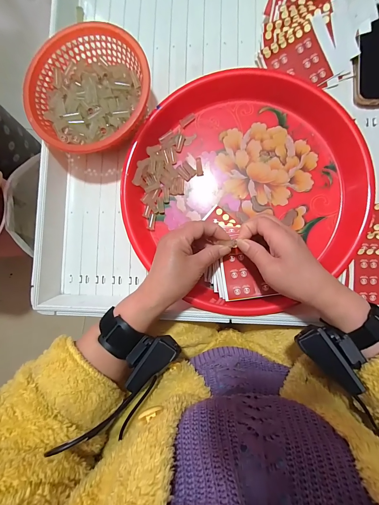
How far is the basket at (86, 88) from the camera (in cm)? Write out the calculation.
Edge pixels: (86, 21), (86, 154)
Physical size ≈ 19.3 cm
Size in the image = 154 − 21 = 133 px
Focal length ≈ 250 px
Distance = focal length × physical size ÷ size in the image = 250 × 19.3 ÷ 133 = 36.3 cm
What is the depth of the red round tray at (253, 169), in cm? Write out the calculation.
Edge pixels: (120, 191), (375, 191)
Physical size ≈ 36.1 cm
Size in the image = 375 − 120 = 255 px
Distance = focal length × physical size ÷ size in the image = 250 × 36.1 ÷ 255 = 35.4 cm
